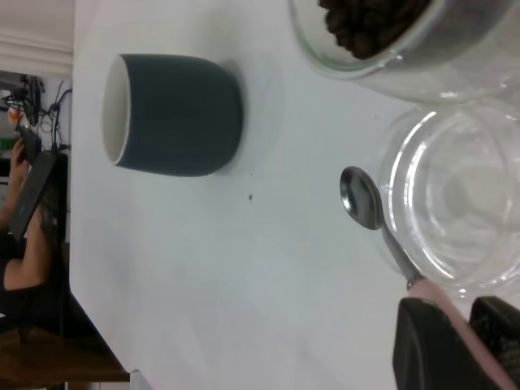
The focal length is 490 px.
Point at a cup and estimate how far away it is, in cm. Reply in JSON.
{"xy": [172, 107], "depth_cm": 34.5}
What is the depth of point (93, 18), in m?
0.791
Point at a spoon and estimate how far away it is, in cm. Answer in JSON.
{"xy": [358, 188], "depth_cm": 20.9}
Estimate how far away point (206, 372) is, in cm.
44.2
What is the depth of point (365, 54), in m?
0.172
